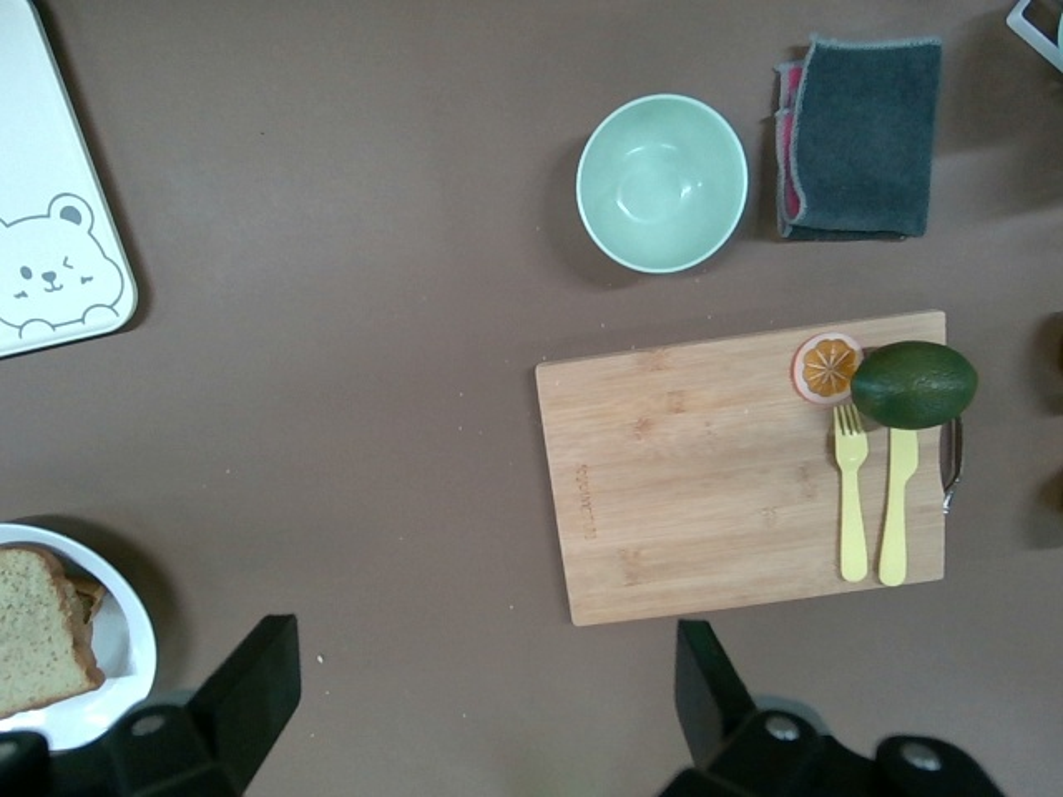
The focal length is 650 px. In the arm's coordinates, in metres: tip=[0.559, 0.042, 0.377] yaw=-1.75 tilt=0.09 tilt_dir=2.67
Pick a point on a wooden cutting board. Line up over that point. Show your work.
Wooden cutting board: at (695, 472)
Spot straight below the gripper: (529, 381)
Gap right in the image: about 0.138 m
Gap up in the image: about -0.076 m
Image right, in the arm's axes = (cos(yaw), sin(yaw)) = (cos(-1.75), sin(-1.75)) = (-0.178, -0.984)
Image up, in the arm's axes = (-sin(yaw), cos(yaw)) = (0.984, -0.178)
Move = gap right * image right + gap up * image up = 0.138 * (-0.178, -0.984) + (-0.076) * (0.984, -0.178) = (-0.099, -0.122) m
Goal = tip + move = (0.559, 0.042) + (-0.099, -0.122) = (0.460, -0.080) m
Length of the move = sqrt((-0.099)^2 + (-0.122)^2) = 0.157 m
Already lined up (within 0.02 m)? 0.157 >= 0.02, so no
